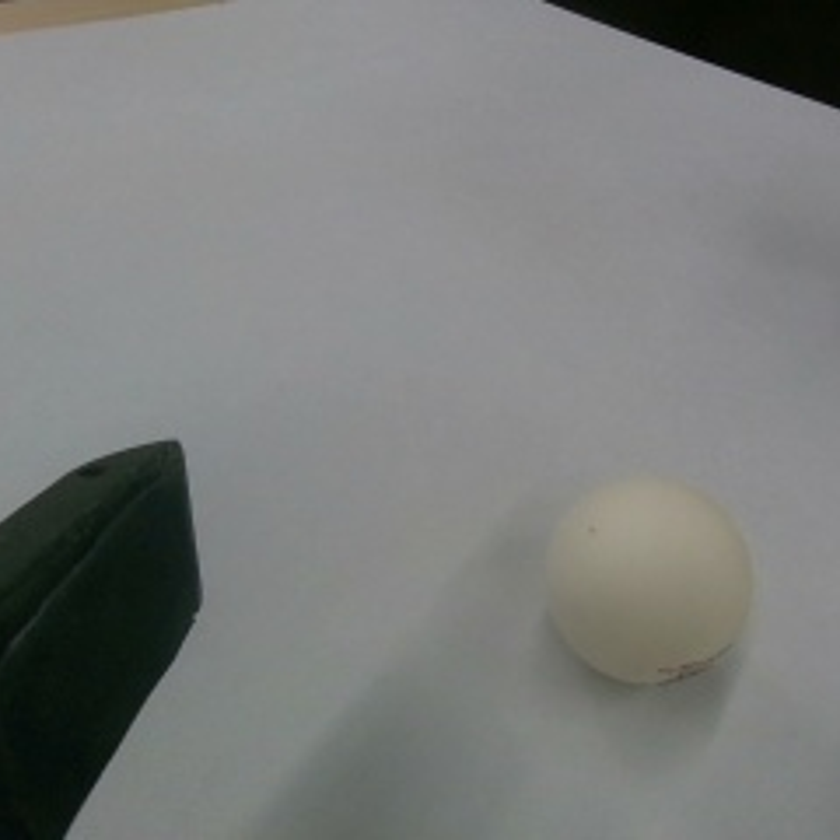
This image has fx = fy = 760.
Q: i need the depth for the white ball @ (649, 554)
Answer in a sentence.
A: As far as I can tell, the white ball @ (649, 554) is 5.5 inches from the camera.
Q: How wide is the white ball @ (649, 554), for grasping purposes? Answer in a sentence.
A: The white ball @ (649, 554) has a width of 1.5 inches.
